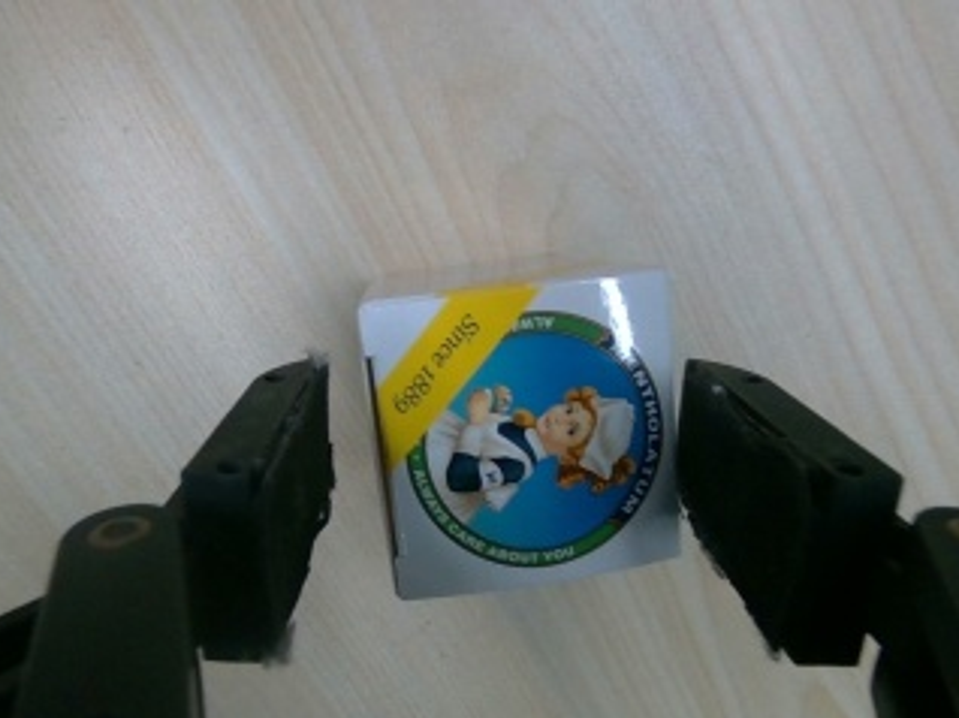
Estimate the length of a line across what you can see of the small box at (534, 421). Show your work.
Actual size ≈ 4.5 cm
Opposite edges: (379, 440), (669, 406)
Apparent size = √((669 - 379)² + (440 - 406)²) = 292 px
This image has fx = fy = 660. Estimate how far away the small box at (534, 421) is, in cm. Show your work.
Depth = focal length × actual size / apparent size = 660 × 4.5 / 292 = 10.2 cm
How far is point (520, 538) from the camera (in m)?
0.11
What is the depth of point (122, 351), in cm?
15.2
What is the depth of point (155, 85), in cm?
14.1
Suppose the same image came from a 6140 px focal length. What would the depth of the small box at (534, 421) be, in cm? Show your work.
Depth = focal length × actual size / apparent size = 6140 × 4.5 / 292 = 94.6 cm
